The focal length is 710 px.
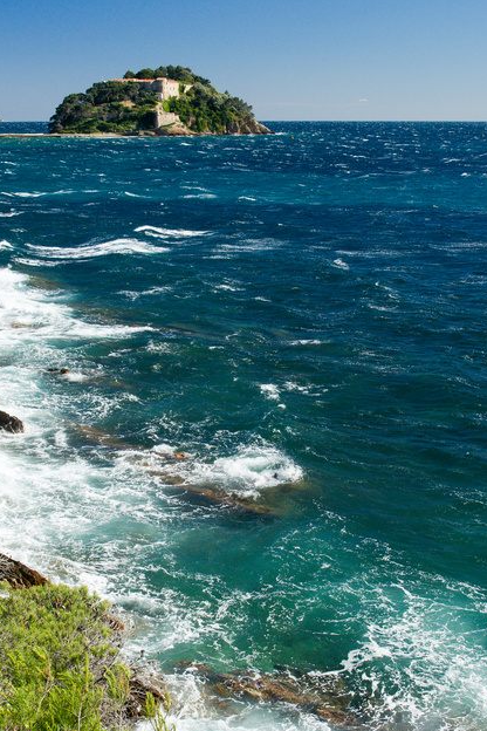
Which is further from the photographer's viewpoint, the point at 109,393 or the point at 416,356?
the point at 416,356

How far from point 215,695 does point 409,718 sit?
307cm

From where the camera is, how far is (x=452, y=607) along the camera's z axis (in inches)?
560

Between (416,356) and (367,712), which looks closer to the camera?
(367,712)

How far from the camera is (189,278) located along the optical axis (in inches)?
1524

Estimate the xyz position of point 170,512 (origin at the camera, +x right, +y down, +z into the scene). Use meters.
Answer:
(-1.71, 3.41, 16.34)

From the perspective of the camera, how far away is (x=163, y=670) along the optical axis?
11.6m

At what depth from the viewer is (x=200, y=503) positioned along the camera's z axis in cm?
1687

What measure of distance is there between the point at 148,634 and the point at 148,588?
4.59 ft

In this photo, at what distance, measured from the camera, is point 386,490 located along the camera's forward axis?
18.3 metres

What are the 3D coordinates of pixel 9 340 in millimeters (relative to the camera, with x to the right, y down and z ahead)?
(-9189, -1000, 27302)

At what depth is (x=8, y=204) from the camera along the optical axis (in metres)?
62.0

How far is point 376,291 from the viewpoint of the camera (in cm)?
3687

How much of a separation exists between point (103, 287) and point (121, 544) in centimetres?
2336

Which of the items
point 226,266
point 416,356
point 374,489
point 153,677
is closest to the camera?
point 153,677

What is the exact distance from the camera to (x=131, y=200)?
6772 centimetres

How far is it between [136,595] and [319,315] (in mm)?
21002

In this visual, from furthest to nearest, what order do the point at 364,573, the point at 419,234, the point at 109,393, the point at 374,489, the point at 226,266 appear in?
the point at 419,234, the point at 226,266, the point at 109,393, the point at 374,489, the point at 364,573

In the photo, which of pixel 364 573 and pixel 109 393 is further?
pixel 109 393

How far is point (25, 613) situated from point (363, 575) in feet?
28.4

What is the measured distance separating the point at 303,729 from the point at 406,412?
13.3 metres

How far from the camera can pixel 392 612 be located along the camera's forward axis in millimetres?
13937

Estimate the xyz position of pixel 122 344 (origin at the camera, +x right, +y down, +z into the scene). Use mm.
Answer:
(-4738, -801, 27466)
